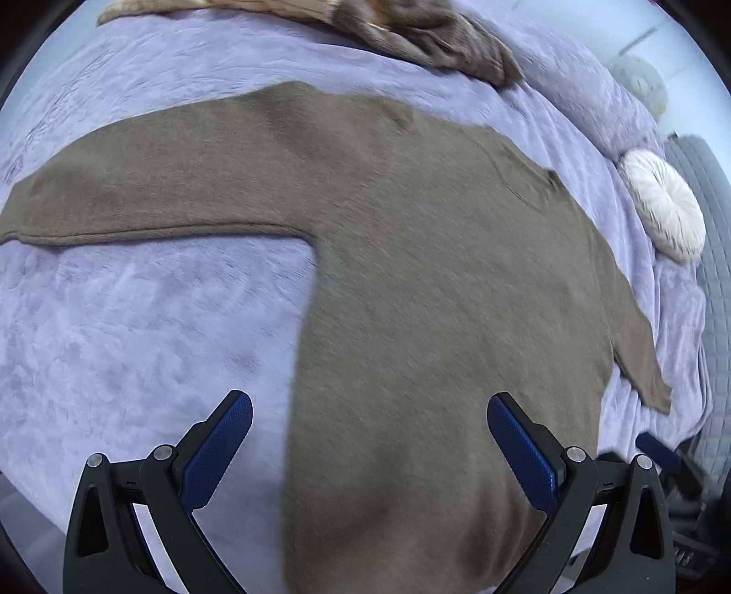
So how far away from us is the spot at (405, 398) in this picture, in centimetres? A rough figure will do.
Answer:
About 19 cm
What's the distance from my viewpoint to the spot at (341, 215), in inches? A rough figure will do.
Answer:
About 8 in
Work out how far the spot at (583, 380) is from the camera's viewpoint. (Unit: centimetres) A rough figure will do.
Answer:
About 27 cm
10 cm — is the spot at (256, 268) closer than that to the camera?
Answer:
Nope
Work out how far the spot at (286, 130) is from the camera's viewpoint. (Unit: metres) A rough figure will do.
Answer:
About 0.20 m
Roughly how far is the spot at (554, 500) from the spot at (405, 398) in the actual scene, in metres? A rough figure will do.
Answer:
About 0.14 m
